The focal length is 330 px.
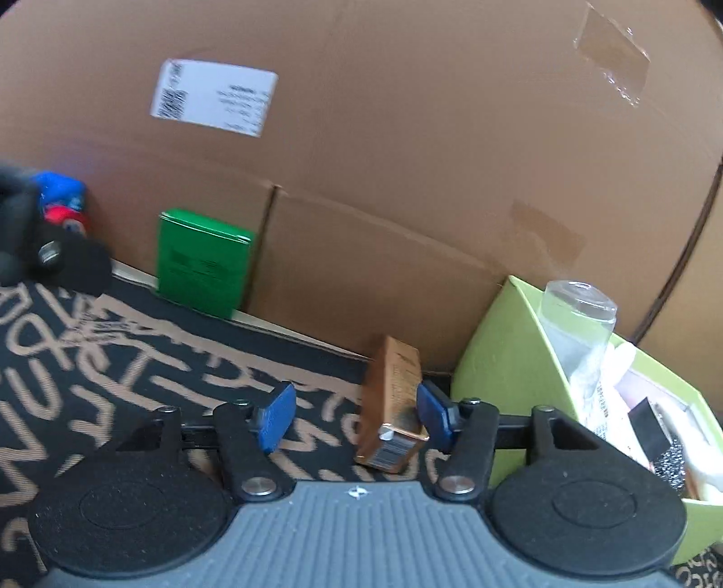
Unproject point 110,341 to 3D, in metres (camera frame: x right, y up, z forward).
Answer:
(-0.138, -0.019, 0.153)

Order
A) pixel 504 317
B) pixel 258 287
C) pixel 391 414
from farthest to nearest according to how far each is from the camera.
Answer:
pixel 258 287, pixel 504 317, pixel 391 414

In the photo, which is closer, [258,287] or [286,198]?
[286,198]

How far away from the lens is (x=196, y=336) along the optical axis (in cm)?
19.0

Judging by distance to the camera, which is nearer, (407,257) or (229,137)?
(229,137)

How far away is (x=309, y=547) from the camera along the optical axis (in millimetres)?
42

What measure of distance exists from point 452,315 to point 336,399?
10.4 cm

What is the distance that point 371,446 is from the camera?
0.15m

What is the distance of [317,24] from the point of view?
14.3cm

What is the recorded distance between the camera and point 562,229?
20.4 centimetres

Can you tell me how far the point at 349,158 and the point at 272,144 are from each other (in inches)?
1.86

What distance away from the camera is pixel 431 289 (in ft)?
0.75

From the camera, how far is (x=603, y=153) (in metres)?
0.17

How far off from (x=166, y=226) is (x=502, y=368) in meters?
0.22

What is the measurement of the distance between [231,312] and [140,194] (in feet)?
0.36

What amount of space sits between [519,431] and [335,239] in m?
0.16

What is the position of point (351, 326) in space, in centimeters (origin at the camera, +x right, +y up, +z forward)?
(-0.3, -1.4, 24.1)

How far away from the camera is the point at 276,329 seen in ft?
0.76

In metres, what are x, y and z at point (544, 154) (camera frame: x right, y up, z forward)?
(0.123, 0.099, 0.179)

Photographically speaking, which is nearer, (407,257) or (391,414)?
(391,414)

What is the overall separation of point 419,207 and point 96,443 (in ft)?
0.71

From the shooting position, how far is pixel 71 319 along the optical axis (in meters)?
0.15

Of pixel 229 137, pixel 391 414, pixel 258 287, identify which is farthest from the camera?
pixel 258 287
